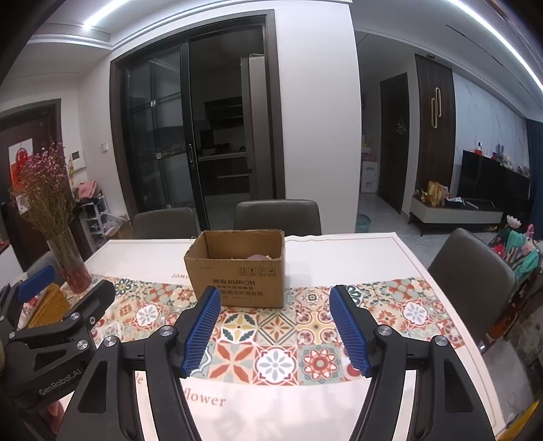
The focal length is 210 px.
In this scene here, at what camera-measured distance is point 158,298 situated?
1.768ft

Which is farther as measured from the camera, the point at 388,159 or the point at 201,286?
the point at 388,159

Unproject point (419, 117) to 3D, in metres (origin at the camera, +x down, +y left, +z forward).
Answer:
(-1.417, -1.767, 1.793)

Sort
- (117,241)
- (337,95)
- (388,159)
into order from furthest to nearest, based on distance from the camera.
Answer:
1. (388,159)
2. (337,95)
3. (117,241)

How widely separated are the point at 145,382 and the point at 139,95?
207.8 cm

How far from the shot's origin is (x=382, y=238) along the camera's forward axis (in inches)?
30.15

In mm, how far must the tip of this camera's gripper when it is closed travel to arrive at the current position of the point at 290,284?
471

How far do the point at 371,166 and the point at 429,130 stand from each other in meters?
1.50

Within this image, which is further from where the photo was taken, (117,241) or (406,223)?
(406,223)

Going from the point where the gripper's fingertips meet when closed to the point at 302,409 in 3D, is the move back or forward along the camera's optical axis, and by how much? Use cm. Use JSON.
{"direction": "forward", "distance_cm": 14.3}

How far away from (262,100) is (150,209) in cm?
147.9

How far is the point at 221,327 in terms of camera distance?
45.6 cm

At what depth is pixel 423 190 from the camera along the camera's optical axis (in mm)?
2114

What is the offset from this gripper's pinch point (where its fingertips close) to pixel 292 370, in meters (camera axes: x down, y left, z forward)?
(0.234, -0.034, 0.222)

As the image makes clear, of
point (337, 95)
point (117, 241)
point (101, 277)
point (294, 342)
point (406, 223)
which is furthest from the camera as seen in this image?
point (406, 223)

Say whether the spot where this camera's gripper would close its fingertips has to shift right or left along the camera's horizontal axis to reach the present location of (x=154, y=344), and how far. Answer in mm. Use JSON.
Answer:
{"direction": "left", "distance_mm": 53}

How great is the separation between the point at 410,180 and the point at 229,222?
2.50 m

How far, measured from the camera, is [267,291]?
471 millimetres

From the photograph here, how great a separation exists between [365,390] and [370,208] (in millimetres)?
3019

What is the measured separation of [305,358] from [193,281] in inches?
12.45

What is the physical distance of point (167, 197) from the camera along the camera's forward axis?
69.42 inches

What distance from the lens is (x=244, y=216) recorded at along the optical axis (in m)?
0.90

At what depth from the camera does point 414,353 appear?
6.6 centimetres

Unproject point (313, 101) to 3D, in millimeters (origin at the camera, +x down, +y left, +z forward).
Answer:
(-935, -273, 1249)

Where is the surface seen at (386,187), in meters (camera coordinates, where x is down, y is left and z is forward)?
(-0.790, -1.882, 3.114)

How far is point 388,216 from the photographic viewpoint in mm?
2635
